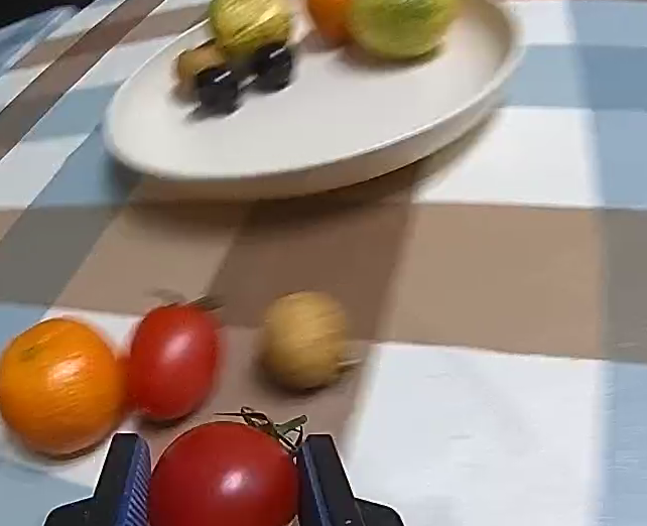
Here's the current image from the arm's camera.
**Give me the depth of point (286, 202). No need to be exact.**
approx. 9 in

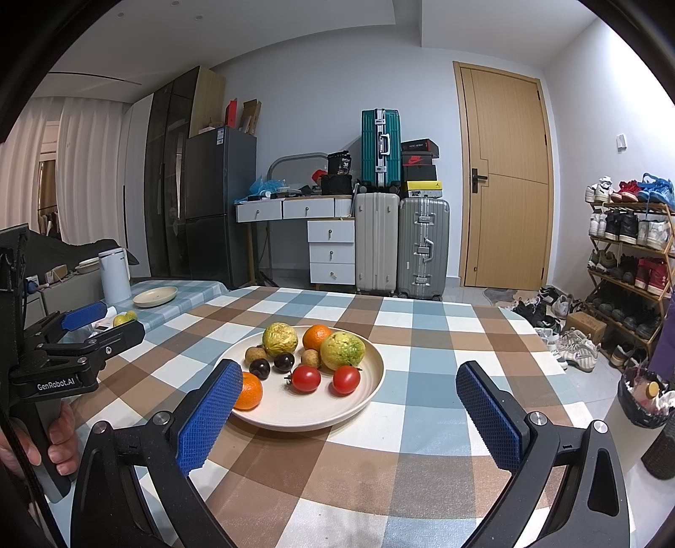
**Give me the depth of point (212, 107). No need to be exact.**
approx. 76 in

